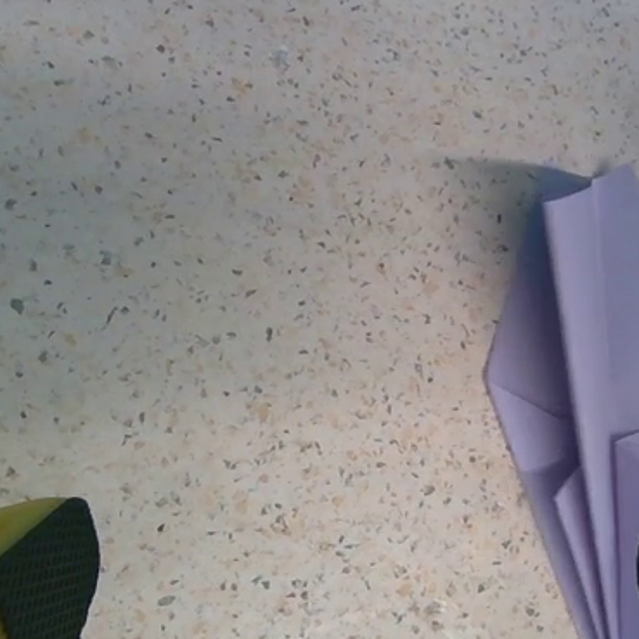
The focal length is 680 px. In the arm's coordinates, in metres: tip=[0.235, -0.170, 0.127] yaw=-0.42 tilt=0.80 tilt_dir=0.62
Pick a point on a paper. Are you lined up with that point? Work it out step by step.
Paper: pixel (608, 348)
Where the gripper would land if lowered straight down: (182, 475)
Error right in the picture ≈ 0.165 m
Error up in the picture ≈ 0.044 m
Picture right, in the arm's axes = (cos(yaw), sin(yaw)) = (cos(-0.42), sin(-0.42)) = (0.913, -0.408)
Picture up, in the arm's axes = (-sin(yaw), cos(yaw)) = (0.408, 0.913)
Move = error right · picture right + error up · picture up = 0.165 · (0.913, -0.408) + 0.044 · (0.408, 0.913) = (0.169, -0.027) m
New position = tip + move = (0.235, -0.170) + (0.169, -0.027) = (0.404, -0.197) m
Distance to move = √(0.169² + (-0.027)²) = 0.171 m
Lined up (within 0.02 m)? 0.171 ≥ 0.02, so no
